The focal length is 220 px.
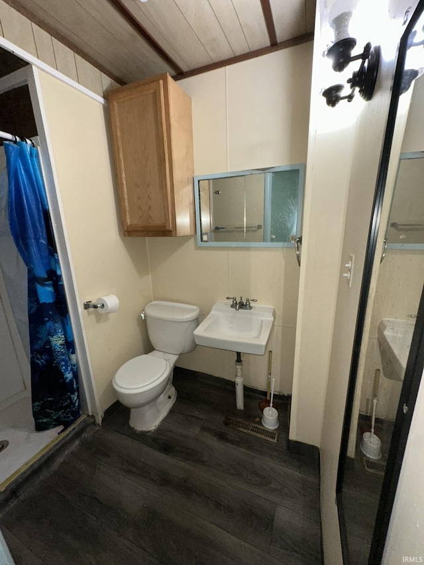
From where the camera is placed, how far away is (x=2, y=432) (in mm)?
1548

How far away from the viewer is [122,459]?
1.39 m

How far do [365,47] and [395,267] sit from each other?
0.72m

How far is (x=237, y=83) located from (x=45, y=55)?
107 centimetres

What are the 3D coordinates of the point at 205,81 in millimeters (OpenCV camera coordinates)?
(-42, -1352, 1467)

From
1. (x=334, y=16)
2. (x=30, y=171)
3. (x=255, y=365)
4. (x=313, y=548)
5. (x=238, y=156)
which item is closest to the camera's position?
(x=334, y=16)

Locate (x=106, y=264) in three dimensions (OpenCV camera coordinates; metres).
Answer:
(-0.77, -0.13, 1.60)

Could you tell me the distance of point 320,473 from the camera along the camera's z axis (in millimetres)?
1243

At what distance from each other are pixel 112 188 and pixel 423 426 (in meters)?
1.85

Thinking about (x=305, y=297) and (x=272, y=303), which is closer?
(x=305, y=297)

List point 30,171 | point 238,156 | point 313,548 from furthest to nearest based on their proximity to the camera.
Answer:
point 238,156, point 30,171, point 313,548

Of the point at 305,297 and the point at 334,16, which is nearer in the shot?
the point at 334,16

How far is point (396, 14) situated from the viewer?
553 mm

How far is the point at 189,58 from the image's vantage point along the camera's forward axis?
138cm

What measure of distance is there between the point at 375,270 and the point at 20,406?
8.36 feet

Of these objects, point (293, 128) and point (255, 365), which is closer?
point (293, 128)

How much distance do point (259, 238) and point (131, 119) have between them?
113 centimetres

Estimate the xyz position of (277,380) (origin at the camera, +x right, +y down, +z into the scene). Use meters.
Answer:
(0.53, 0.79, 1.75)

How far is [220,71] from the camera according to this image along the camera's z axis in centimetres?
142

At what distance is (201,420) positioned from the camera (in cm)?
165

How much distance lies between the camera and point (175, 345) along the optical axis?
1.78m

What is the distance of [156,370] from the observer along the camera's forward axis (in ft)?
5.19

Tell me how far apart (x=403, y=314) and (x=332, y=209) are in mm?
762
